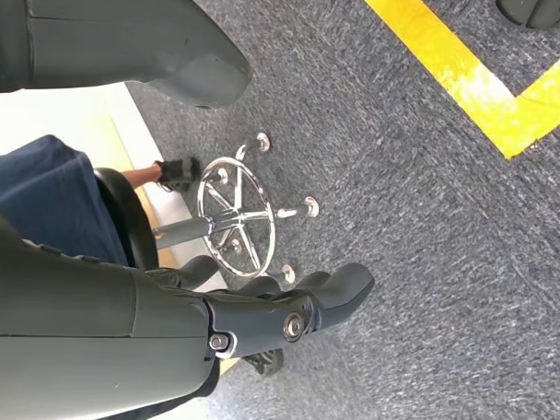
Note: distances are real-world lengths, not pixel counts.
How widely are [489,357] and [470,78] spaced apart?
504 millimetres

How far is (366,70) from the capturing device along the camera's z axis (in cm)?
78.2

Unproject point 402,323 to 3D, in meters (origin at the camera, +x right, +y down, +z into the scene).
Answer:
(0.275, 0.257, 0.907)

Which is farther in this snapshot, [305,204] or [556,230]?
[305,204]

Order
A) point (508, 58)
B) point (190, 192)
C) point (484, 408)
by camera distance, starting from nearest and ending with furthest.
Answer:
point (508, 58) → point (484, 408) → point (190, 192)

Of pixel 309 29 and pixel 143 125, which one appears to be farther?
pixel 143 125

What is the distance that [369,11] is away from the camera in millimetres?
736

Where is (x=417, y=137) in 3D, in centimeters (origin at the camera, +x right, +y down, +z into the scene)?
(24.7, -13.0, 73.7)

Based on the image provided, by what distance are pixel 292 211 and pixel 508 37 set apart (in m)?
0.622

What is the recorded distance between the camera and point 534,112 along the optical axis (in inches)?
22.90

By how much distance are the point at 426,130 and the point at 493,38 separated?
0.172 metres

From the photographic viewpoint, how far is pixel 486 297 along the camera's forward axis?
72.4cm

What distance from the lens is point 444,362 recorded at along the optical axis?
84.7cm

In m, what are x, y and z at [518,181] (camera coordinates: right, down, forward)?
(0.361, -0.042, 0.627)

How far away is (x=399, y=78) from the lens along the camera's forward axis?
731mm

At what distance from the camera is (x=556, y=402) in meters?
0.685

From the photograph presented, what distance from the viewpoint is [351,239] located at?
0.956m

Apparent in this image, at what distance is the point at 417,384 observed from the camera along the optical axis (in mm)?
927

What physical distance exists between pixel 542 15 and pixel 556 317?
44.3 cm

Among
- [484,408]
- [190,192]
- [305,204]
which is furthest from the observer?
[190,192]

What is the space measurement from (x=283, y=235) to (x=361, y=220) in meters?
0.320

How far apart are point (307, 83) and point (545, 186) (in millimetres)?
521

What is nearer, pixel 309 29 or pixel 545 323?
pixel 545 323
